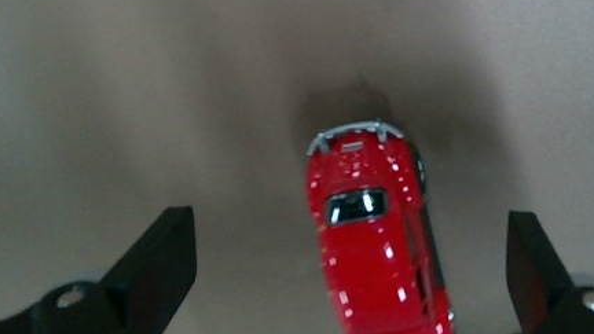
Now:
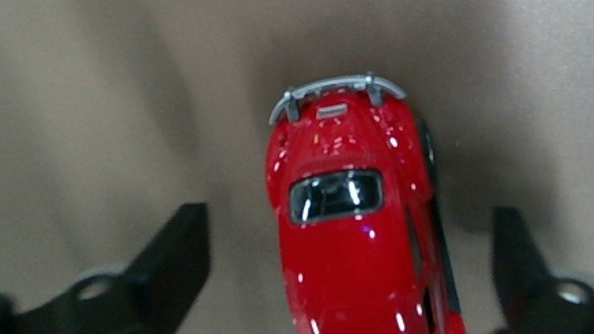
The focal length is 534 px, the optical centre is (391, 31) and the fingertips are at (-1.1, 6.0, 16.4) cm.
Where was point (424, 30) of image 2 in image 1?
[420, 88]
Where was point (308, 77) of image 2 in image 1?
[334, 117]
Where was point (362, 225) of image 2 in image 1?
[374, 226]
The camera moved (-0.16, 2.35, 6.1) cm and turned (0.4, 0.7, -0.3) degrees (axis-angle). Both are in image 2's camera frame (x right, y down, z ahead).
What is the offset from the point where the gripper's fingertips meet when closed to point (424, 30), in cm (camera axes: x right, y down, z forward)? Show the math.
In image 1: (420, 88)
Lens distortion: small
Without the rotation = (420, 88) rotated by (-0.4, -0.7, 0.3) degrees = (413, 92)
Shift in y = 92 - 30 = 62 px
Pixels from centre = 92 - 31 = 61 px
Depth = (focal length * move down - pixels from centre * move ahead) / shift = (534 * 2.35 - 61 * 6.1) / 62 = (1254.9 - 372.1) / 62 = 882.8 / 62 = 14.2 cm
Right of the camera = (x - centre x) * depth / focal length = (424 - 391) * 14.2 / 534 = 0.9 cm
Down from the camera = (y - centre y) * depth / focal length = (30 - 31) * 14.2 / 534 = 0.0 cm
Offset = (right, down, depth) - fingertips = (0.9, 0.0, 14.2) - (-1.1, 6.0, 16.4) = (2.0, -6.0, -2.2) cm
Would closing now pinch that exact spot? no
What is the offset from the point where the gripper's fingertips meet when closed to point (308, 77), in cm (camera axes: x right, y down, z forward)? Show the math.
In image 1: (334, 117)
Lens distortion: small
Without the rotation = (334, 117) rotated by (-0.4, -0.7, 0.3) degrees = (327, 121)
Shift in y = 121 - 77 = 44 px
Pixels from centre = 121 - 31 = 90 px
Depth = (focal length * move down - pixels from centre * move ahead) / shift = (534 * 2.35 - 90 * 6.1) / 44 = (1254.9 - 549) / 44 = 705.9 / 44 = 16.0 cm
Right of the camera = (x - centre x) * depth / focal length = (308 - 391) * 16.0 / 534 = -2.5 cm
Down from the camera = (y - centre y) * depth / focal length = (77 - 31) * 16.0 / 534 = 1.4 cm
Offset = (right, down, depth) - fingertips = (-2.5, 1.4, 16.0) - (-1.1, 6.0, 16.4) = (-1.4, -4.6, -0.4) cm
Would closing now pinch that exact spot? no
